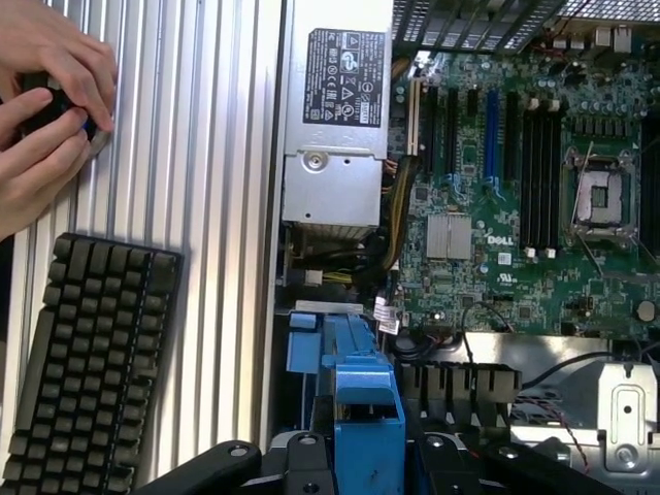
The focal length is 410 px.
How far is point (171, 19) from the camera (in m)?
0.429
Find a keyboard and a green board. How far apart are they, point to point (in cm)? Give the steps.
Keyboard: pixel (108, 294), depth ≈ 38.4 cm
Green board: pixel (534, 291), depth ≈ 40.1 cm
Difference across the image ≈ 41.5 cm
Depth difference = 40.1 − 38.4 = 1.7 cm
Total distance = √(difference across the image² + depth difference²) = √(41.5² + 1.7²) = 41.5 cm
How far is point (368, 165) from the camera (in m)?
0.259
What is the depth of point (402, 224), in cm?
32.8
